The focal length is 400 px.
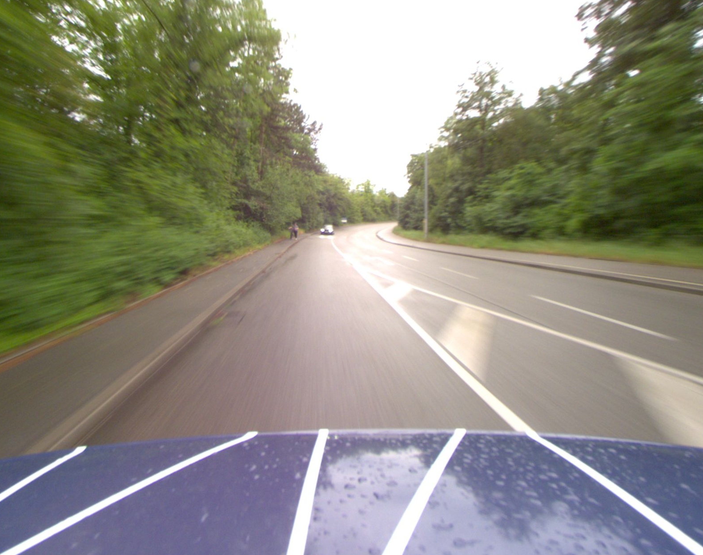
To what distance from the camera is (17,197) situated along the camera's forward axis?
491 centimetres

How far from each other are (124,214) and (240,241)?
9698 mm

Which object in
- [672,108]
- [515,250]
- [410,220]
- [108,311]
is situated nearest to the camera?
[108,311]

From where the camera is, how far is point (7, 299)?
467 cm

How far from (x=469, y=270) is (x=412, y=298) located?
19.9 feet

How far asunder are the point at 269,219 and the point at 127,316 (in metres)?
23.0

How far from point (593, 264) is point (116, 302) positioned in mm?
15090

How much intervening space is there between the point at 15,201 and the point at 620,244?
19524mm

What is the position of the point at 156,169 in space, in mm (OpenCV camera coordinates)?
(-5604, -3084, 10960)

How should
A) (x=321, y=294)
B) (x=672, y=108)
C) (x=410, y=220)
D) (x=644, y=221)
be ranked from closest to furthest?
(x=321, y=294)
(x=672, y=108)
(x=644, y=221)
(x=410, y=220)

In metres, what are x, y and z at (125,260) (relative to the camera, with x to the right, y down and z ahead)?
(-4.08, -0.32, 7.02)

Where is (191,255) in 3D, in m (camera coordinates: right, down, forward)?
(-4.07, -0.58, 9.98)

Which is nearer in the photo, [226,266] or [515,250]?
[226,266]

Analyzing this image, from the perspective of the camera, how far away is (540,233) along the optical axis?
22319 millimetres

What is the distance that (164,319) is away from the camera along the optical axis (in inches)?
258

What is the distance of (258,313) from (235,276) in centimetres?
454

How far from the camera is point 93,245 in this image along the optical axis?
7389 mm

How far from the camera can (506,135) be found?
3355cm

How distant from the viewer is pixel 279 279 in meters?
12.0

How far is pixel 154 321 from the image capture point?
6.47 m

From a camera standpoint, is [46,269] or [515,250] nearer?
[46,269]

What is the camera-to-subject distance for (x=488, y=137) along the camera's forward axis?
112ft
